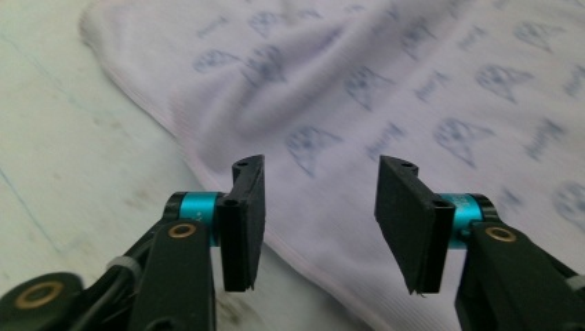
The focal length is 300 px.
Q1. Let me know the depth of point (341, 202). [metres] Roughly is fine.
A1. Approx. 0.15 m

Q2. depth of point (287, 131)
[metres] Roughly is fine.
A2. Approx. 0.17 m

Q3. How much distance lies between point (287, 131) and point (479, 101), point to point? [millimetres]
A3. Approx. 113 mm

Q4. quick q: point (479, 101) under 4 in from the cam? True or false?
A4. False

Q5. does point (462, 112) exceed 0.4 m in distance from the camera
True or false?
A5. False

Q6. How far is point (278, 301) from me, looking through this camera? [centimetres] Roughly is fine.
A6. Approx. 13 cm

